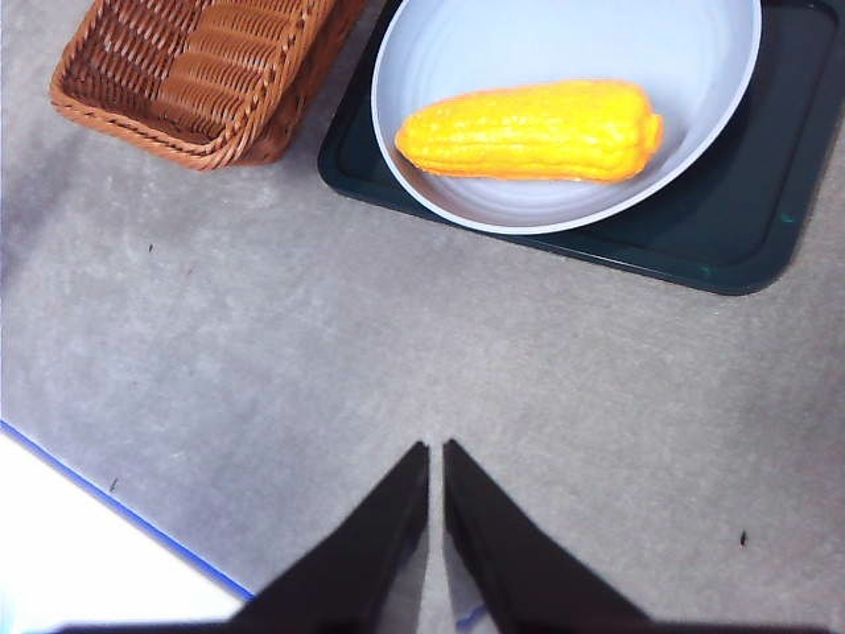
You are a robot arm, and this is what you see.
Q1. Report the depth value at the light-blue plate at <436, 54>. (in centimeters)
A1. 36.0 centimeters

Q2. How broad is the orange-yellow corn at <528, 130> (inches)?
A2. 1.7 inches

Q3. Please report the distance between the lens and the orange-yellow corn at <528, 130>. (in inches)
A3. 11.1 inches

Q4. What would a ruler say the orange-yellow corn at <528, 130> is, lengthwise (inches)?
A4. 5.2 inches

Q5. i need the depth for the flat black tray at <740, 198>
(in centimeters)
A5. 28.1 centimeters

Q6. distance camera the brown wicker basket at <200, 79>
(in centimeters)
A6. 43.5 centimeters

